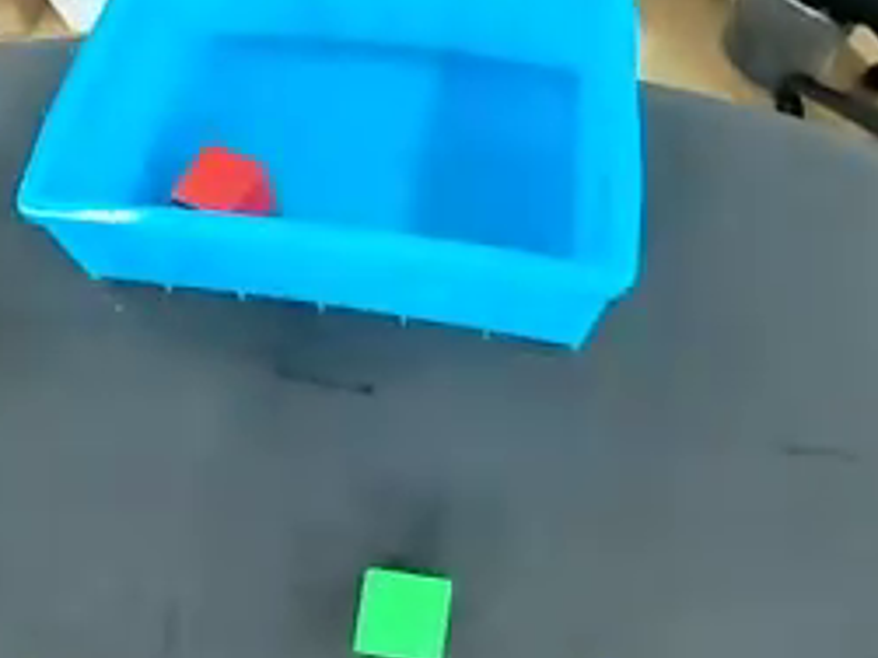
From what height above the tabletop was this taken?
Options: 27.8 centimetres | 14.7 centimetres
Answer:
27.8 centimetres
